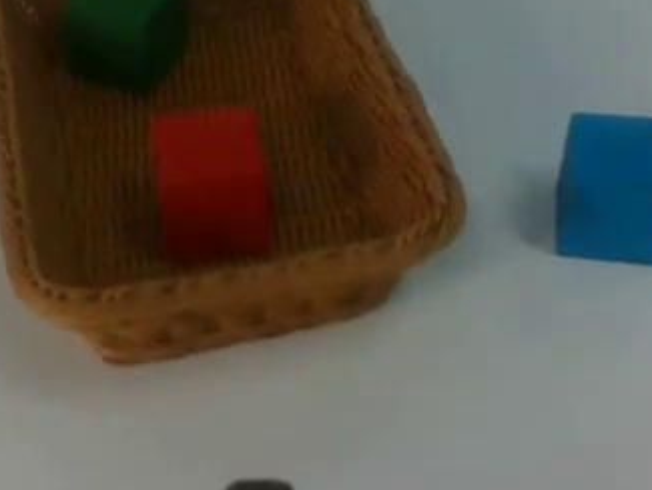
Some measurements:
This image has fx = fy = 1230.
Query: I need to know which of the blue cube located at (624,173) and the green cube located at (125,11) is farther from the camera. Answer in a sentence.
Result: Ranking the blue cube located at (624,173) and the green cube located at (125,11) by depth, the farther comes out as the green cube.
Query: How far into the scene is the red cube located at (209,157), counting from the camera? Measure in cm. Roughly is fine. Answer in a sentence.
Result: The z-distance from the camera to the red cube located at (209,157) is 55 cm.
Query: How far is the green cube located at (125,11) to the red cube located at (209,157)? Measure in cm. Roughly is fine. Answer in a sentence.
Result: Taking depth into account, the green cube located at (125,11) and the red cube located at (209,157) are 12 cm apart.
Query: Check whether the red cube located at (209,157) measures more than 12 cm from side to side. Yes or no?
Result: No.
